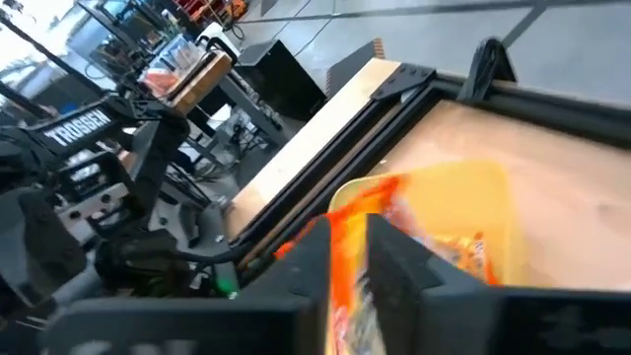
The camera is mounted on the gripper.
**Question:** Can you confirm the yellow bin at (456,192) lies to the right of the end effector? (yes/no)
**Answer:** yes

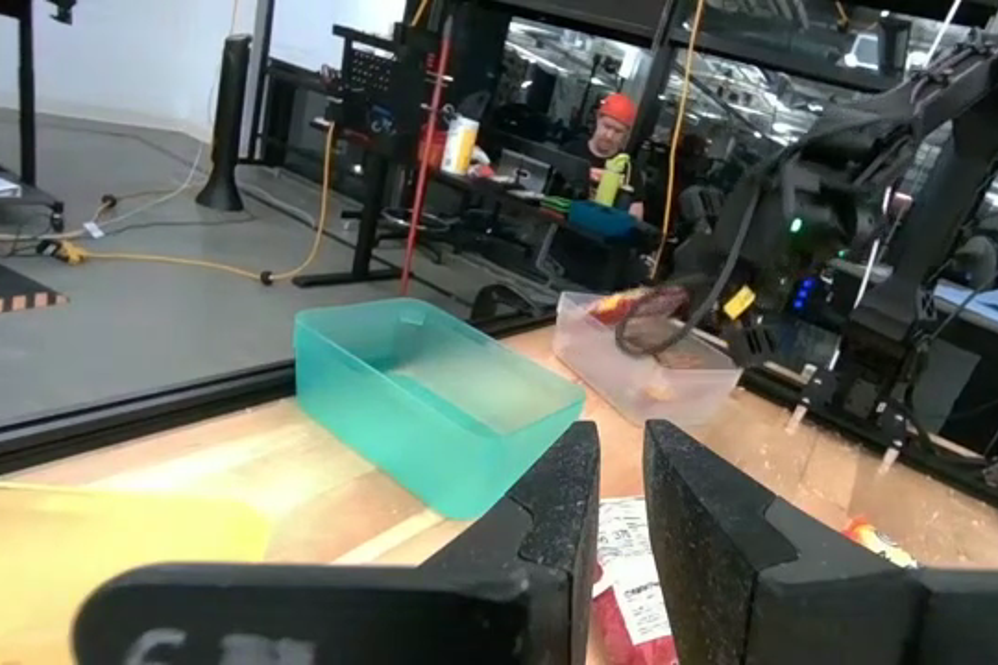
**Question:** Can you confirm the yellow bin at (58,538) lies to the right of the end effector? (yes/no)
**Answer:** no

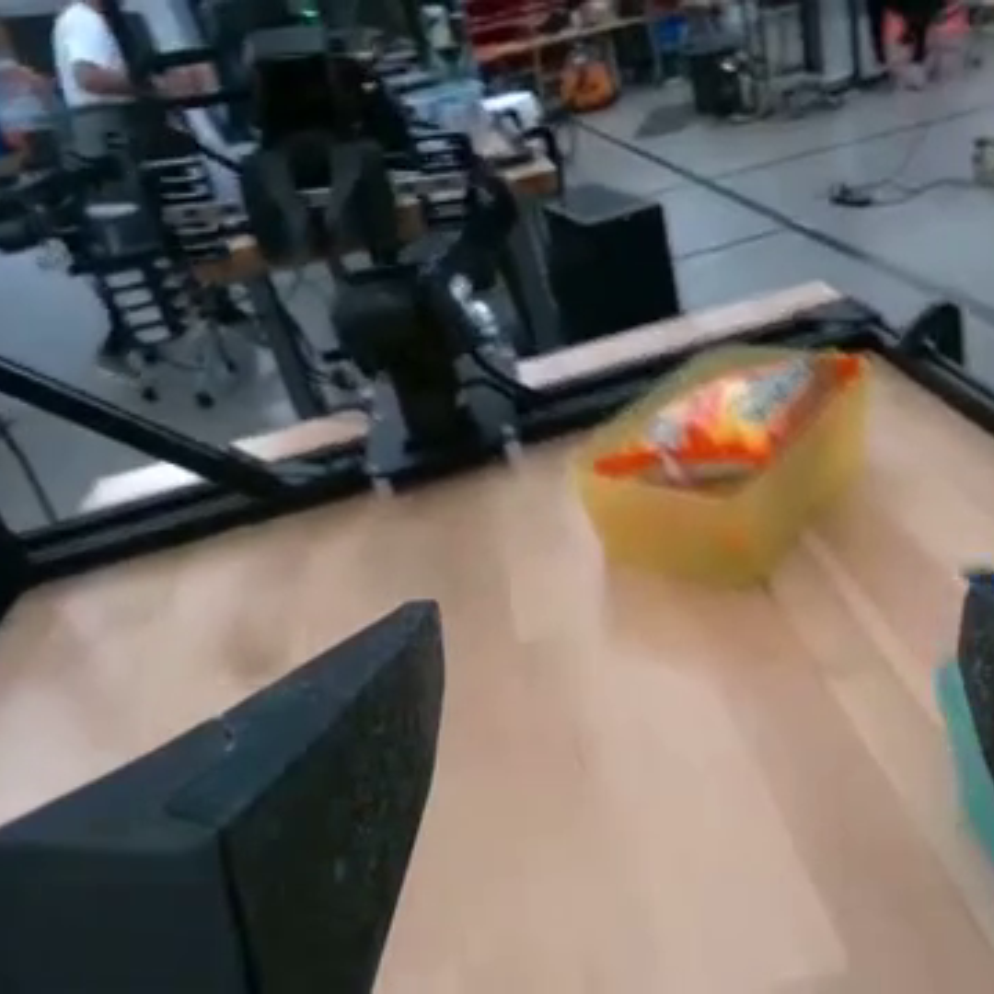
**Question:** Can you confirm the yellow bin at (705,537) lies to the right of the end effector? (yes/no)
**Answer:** yes

